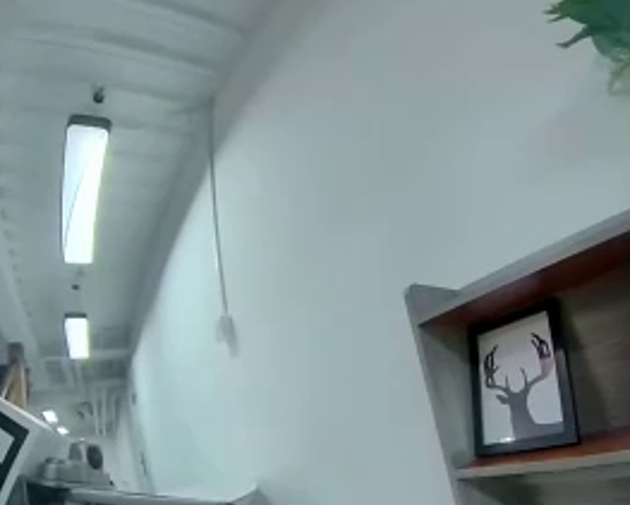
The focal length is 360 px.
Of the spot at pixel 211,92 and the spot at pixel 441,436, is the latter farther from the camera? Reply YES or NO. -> NO
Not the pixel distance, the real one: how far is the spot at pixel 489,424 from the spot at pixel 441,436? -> roughly 0.078 m
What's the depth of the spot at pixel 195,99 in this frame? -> roughly 2.083 m
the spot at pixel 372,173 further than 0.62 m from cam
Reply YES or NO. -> YES
